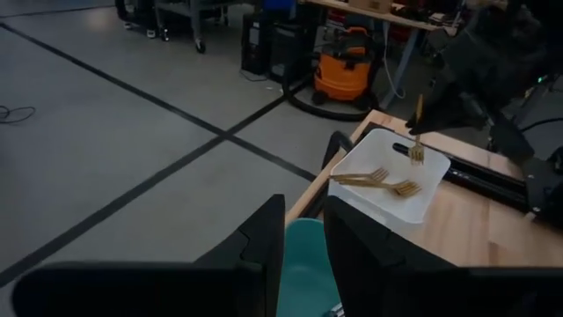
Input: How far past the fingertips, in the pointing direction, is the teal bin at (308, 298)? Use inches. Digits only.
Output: 6.6
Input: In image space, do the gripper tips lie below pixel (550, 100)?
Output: yes
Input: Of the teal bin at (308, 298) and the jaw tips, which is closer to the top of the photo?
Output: the jaw tips
